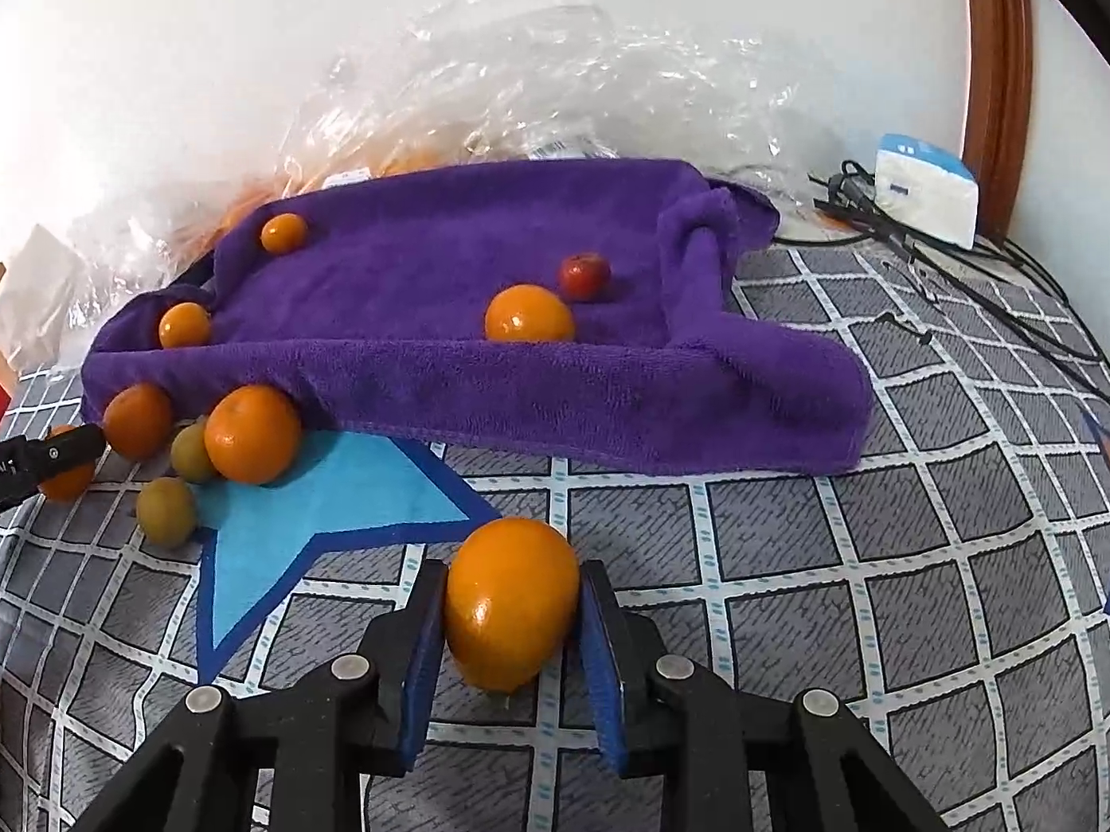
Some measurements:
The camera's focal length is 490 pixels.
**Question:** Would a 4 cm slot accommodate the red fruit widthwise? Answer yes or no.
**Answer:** yes

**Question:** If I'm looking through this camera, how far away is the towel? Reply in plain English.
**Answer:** Looking through the camera, the towel is about 21.2 cm away.

